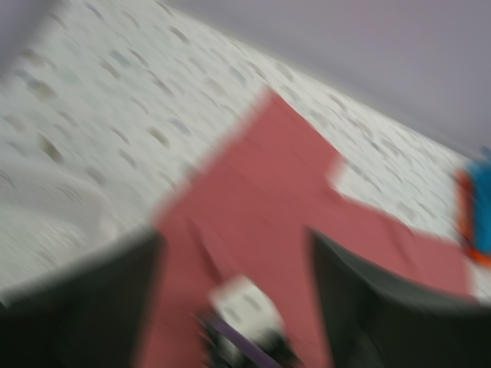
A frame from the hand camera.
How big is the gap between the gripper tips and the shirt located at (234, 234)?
about 0.319 meters
